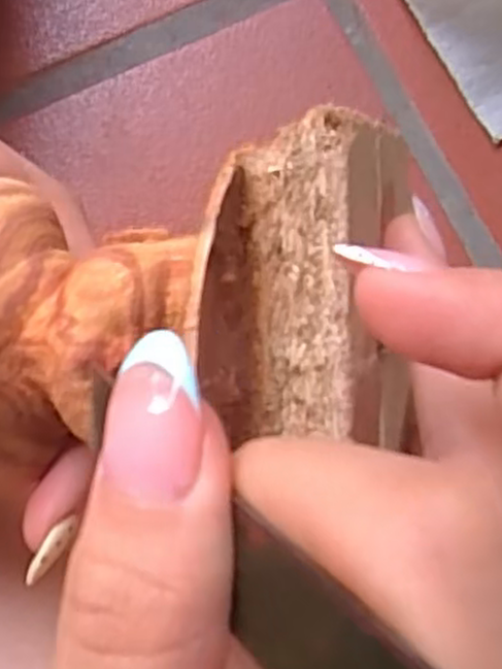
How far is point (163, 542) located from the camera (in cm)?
8.7

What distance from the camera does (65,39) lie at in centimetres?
38.3

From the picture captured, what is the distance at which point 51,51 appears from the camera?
38.3 centimetres

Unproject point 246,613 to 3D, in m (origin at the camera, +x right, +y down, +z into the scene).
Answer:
(-0.001, 0.030, 0.090)

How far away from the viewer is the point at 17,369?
148mm

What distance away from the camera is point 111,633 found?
0.282ft

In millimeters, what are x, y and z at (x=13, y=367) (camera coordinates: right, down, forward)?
(-45, 6, 148)

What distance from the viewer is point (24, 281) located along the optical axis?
0.486 feet

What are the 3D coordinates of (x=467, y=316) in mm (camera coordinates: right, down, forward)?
(28, -3, 101)

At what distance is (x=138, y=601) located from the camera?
8.6 centimetres

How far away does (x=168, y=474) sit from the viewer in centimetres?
8.9

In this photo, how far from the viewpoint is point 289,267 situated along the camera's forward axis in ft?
0.412
